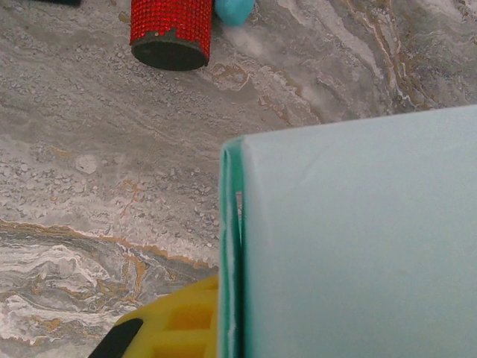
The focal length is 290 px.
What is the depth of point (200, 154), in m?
0.169
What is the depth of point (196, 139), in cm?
16.9
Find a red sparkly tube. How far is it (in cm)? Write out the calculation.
Pixel: (169, 29)
Endpoints: (130, 35), (210, 35)
Size in pixels = 210 - 130 = 80 px
Actual size ≈ 3.8 cm
Distance from the camera = focal length · actual size / size in pixels = 290 · 3.8 / 80 = 13.8 cm
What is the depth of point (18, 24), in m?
0.148
